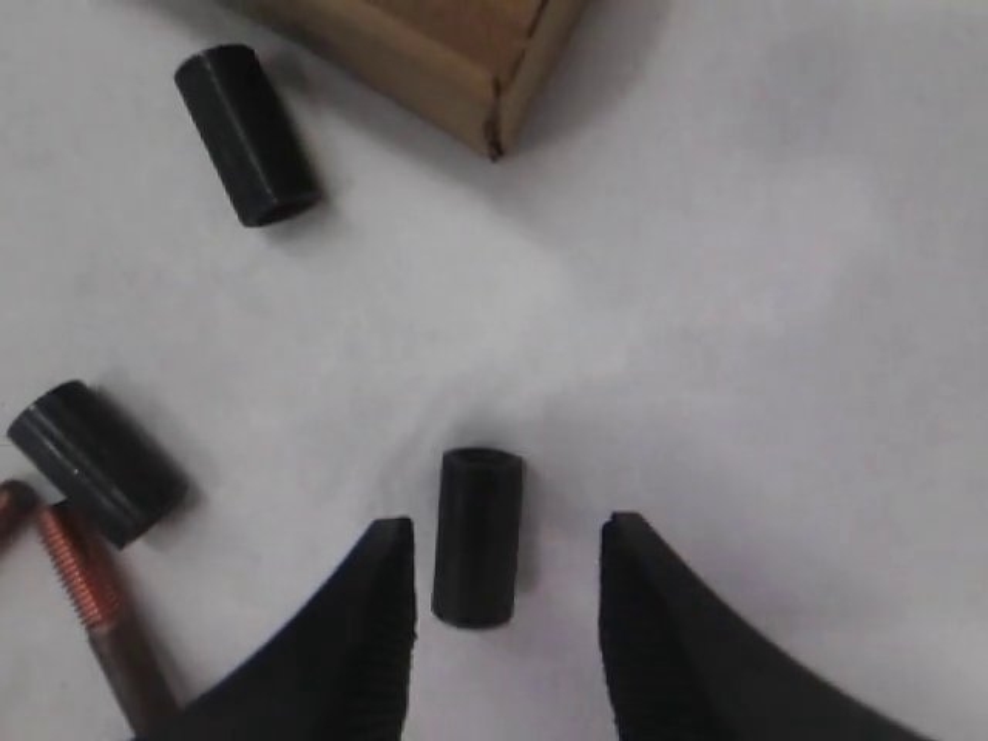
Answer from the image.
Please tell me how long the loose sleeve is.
Estimated 0.038 m.
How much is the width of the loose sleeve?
Roughly 0.018 m.
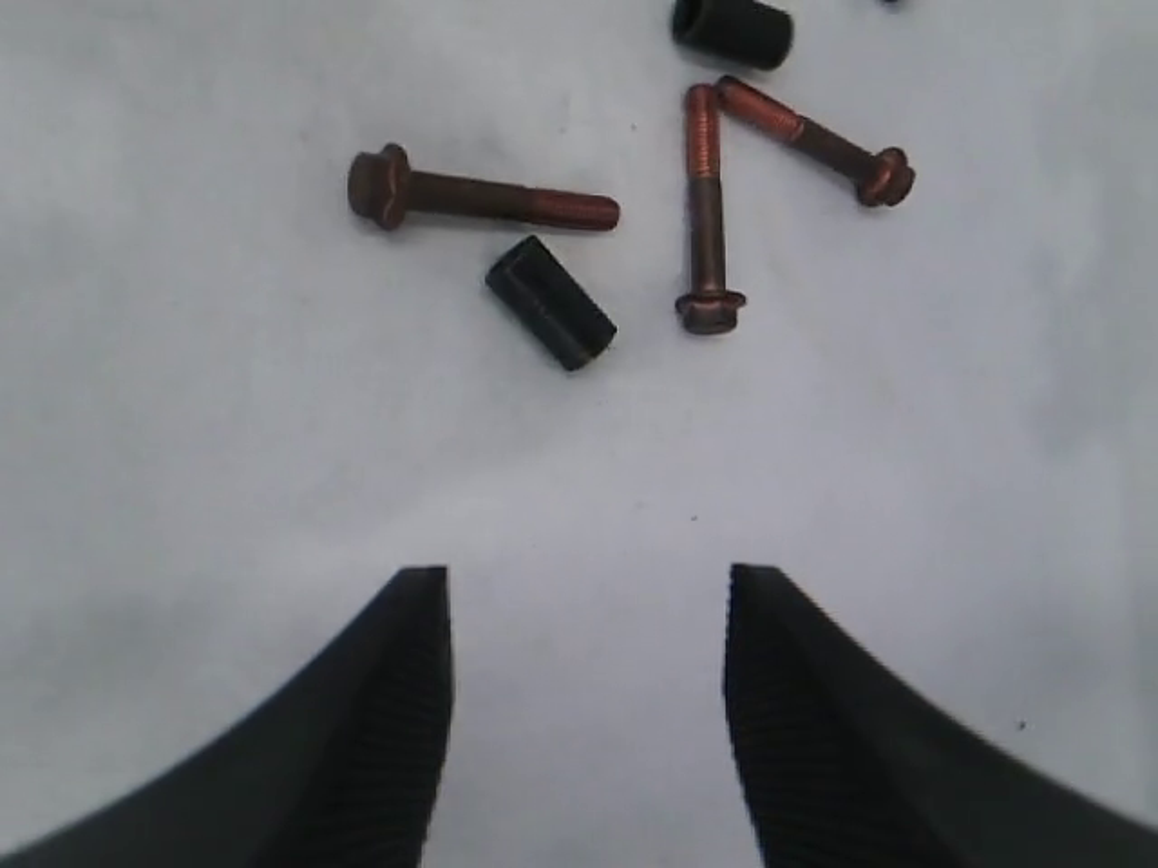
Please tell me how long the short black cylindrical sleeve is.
Estimated 0.036 m.
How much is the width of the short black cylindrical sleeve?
Roughly 0.018 m.
